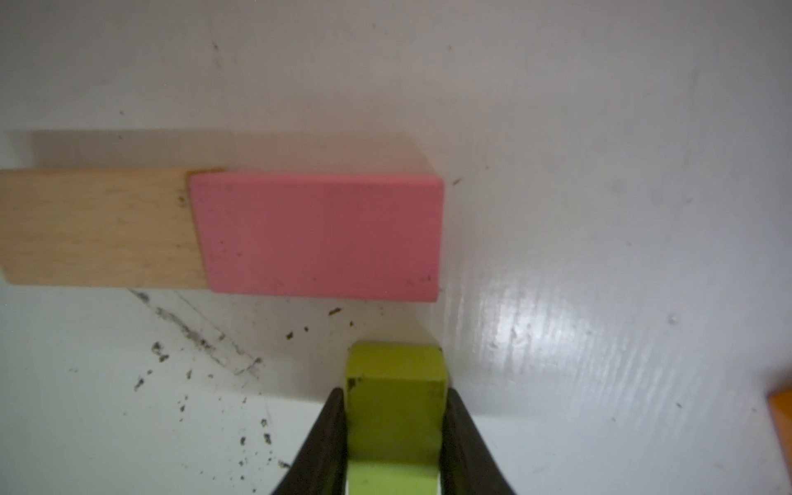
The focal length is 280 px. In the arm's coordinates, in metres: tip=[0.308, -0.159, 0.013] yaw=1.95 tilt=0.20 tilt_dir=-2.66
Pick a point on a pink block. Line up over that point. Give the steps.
Pink block: pixel (317, 240)
Spot straight below the gripper: (395, 402)
Gap right in the picture ≈ -0.018 m
Gap up in the picture ≈ 0.058 m
Picture right, in the arm's axes = (cos(yaw), sin(yaw)) = (cos(1.95), sin(1.95)) = (-0.370, 0.929)
Picture up, in the arm's axes = (-sin(yaw), cos(yaw)) = (-0.929, -0.370)
Move = gap right × picture right + gap up × picture up = -0.018 × (-0.370, 0.929) + 0.058 × (-0.929, -0.370) = (-0.047, -0.038) m
Target = tip + move = (0.308, -0.159) + (-0.047, -0.038) = (0.261, -0.197) m
Length of the move = √((-0.047)² + (-0.038)²) = 0.060 m
Lined up to begin with (within 0.02 m)? 0.060 ≥ 0.02, so no
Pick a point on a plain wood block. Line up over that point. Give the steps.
Plain wood block: pixel (98, 227)
Spot straight below the gripper: (395, 402)
Gap right in the picture ≈ -0.074 m
Gap up in the picture ≈ 0.060 m
Picture right, in the arm's axes = (cos(yaw), sin(yaw)) = (cos(1.95), sin(1.95)) = (-0.370, 0.929)
Picture up, in the arm's axes = (-sin(yaw), cos(yaw)) = (-0.929, -0.370)
Move = gap right × picture right + gap up × picture up = -0.074 × (-0.370, 0.929) + 0.060 × (-0.929, -0.370) = (-0.028, -0.091) m
Target = tip + move = (0.308, -0.159) + (-0.028, -0.091) = (0.280, -0.250) m
Length of the move = √((-0.028)² + (-0.091)²) = 0.095 m
Lined up to begin with (within 0.02 m)? 0.095 ≥ 0.02, so no
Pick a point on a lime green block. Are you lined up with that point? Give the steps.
Lime green block: pixel (394, 403)
Spot straight below the gripper: (395, 402)
Gap right in the picture ≈ 0.000 m
Gap up in the picture ≈ 0.014 m
Picture right, in the arm's axes = (cos(yaw), sin(yaw)) = (cos(1.95), sin(1.95)) = (-0.370, 0.929)
Picture up, in the arm's axes = (-sin(yaw), cos(yaw)) = (-0.929, -0.370)
Move = gap right × picture right + gap up × picture up = 0.000 × (-0.370, 0.929) + 0.014 × (-0.929, -0.370) = (-0.013, -0.005) m
Target = tip + move = (0.308, -0.159) + (-0.013, -0.005) = (0.295, -0.164) m
Length of the move = √((-0.013)² + (-0.005)²) = 0.014 m
Lined up (within 0.02 m)? 0.014 < 0.02, so yes
